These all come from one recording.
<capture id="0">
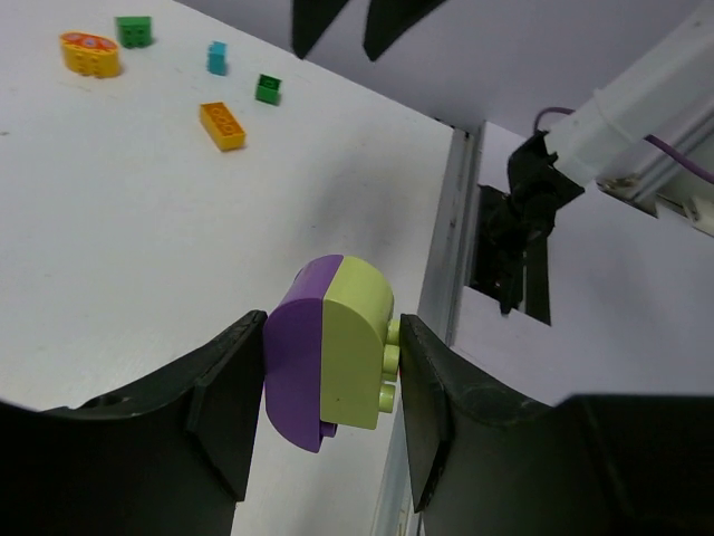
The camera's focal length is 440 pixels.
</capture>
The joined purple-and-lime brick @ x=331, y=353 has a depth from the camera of 13 centimeters.
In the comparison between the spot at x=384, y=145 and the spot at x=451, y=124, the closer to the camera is the spot at x=384, y=145.
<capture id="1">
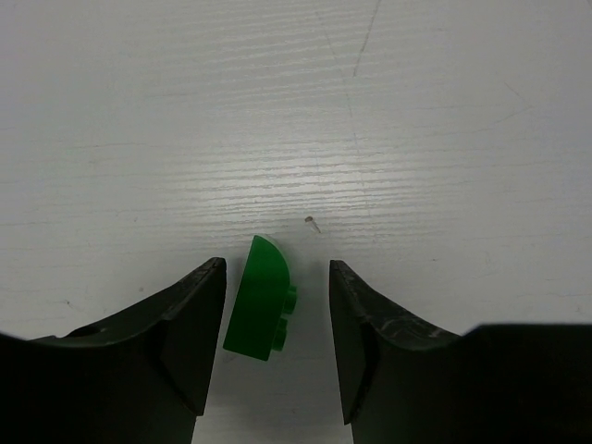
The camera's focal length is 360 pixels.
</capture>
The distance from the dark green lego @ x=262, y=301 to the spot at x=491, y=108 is 14 centimeters.
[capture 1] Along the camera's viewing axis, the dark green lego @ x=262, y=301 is 15 centimeters out.
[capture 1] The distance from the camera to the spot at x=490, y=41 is 17 centimeters.
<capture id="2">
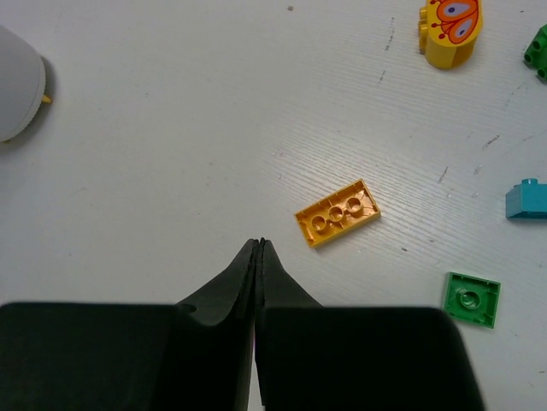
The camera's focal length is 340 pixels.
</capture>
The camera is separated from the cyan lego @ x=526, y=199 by 22 centimeters.
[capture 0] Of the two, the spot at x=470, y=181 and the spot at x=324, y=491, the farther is the spot at x=470, y=181.
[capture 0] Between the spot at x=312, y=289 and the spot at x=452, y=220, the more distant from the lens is the spot at x=452, y=220.
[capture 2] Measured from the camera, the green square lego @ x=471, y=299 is 24 centimeters away.
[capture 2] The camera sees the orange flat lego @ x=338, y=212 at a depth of 28 centimeters.
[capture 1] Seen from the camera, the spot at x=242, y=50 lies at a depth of 18 centimeters.
